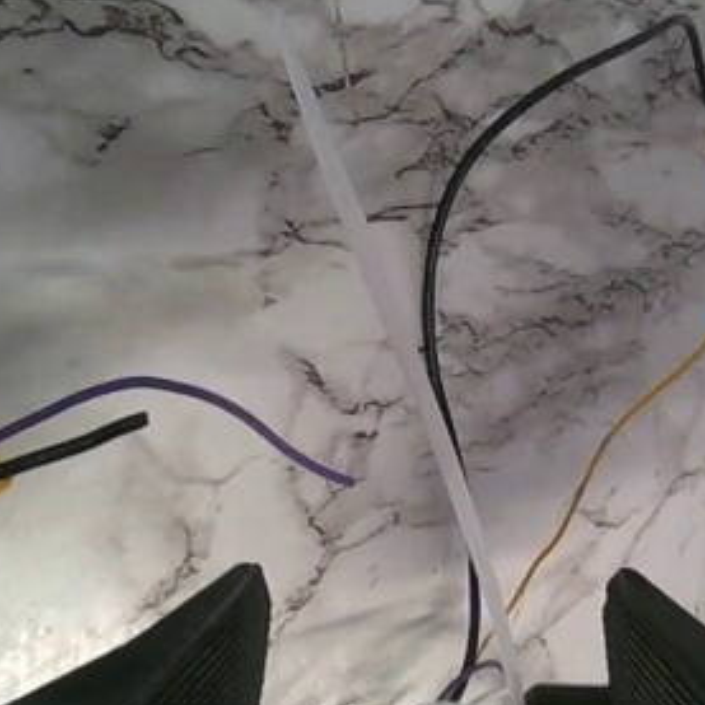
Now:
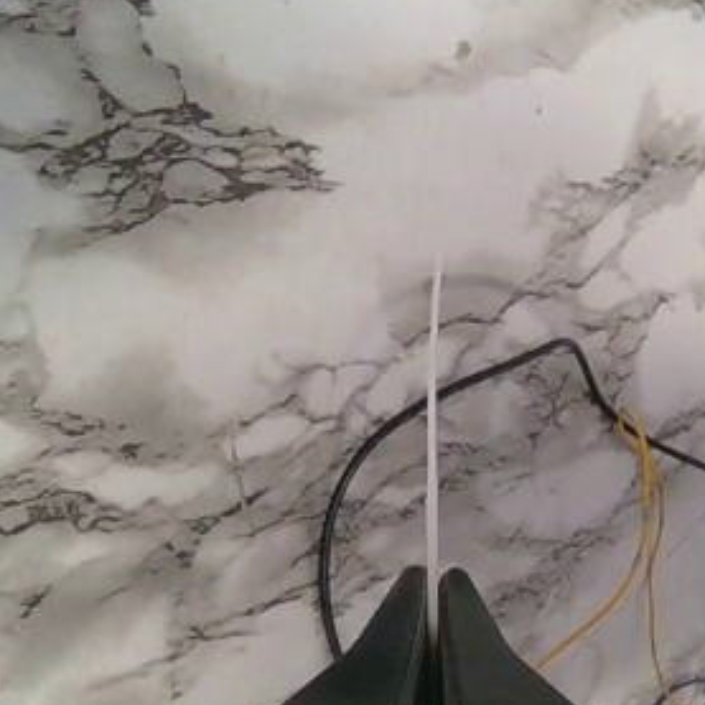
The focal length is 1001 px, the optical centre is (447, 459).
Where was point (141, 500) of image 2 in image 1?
[234, 39]
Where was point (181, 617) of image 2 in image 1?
[276, 204]
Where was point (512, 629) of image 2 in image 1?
[618, 328]
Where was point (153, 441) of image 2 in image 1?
out of view
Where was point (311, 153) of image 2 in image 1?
out of view
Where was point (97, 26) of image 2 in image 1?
out of view
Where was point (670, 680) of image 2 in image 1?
out of view
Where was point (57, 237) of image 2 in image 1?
out of view
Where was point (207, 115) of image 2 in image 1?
out of view
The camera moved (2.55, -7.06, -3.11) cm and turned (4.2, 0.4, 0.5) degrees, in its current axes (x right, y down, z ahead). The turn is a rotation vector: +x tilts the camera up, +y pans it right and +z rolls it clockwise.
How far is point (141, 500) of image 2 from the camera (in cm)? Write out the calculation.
Match in image 1: (234, 39)
Lens distortion: small
Without the rotation = (234, 39) rotated by (-4.2, -0.4, -0.5) degrees = (229, 124)
Disparity in y = 124 - 500 = -376 px
Pixels from centre = 124 - 459 = -335 px
Depth = (focal length * move down - pixels from centre * move ahead) / disparity = (1001 * (-7.06) - (-335) * (-3.11)) / (-376) = (-7067.06 - 1041.85) / (-376) = -8108.91 / (-376) = 21.6 cm
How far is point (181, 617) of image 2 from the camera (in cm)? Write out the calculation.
Match in image 1: (276, 204)
Lens distortion: small
Without the rotation = (276, 204) rotated by (-4.2, -0.4, -0.5) degrees = (270, 282)
Disparity in y = 282 - 617 = -335 px
Pixels from centre = 282 - 459 = -177 px
Depth = (focal length * move down - pixels from centre * move ahead) / disparity = (1001 * (-7.06) - (-177) * (-3.11)) / (-335) = (-7067.06 - 550.47) / (-335) = -7617.53 / (-335) = 22.7 cm
